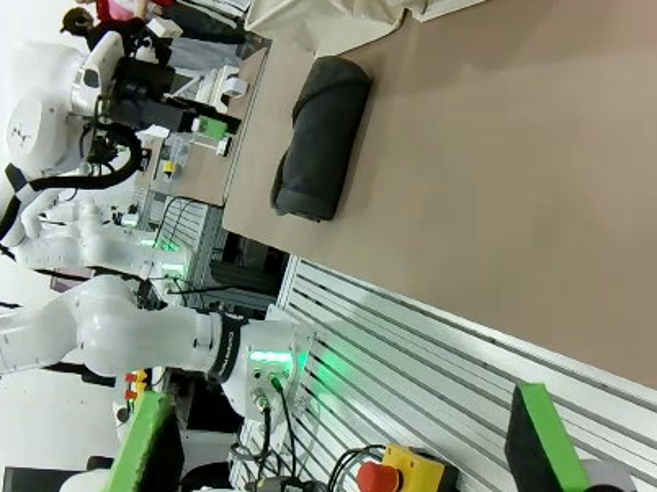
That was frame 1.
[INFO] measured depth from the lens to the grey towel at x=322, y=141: 717 millimetres.
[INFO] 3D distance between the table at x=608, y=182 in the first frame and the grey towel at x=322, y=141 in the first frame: 402 millimetres.
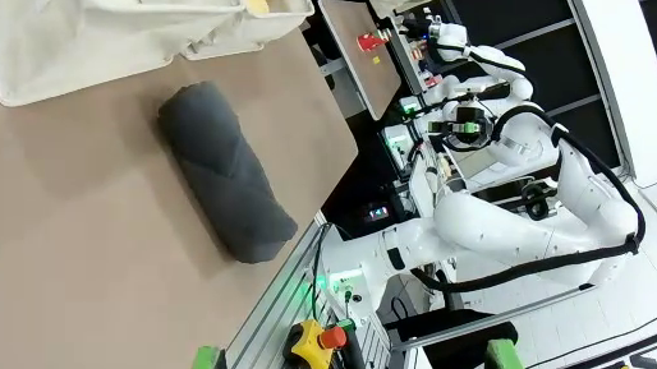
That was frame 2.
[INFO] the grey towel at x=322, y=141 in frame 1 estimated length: 209 millimetres.
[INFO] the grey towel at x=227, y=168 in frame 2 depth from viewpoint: 478 millimetres.
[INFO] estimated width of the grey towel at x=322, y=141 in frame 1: 78 millimetres.
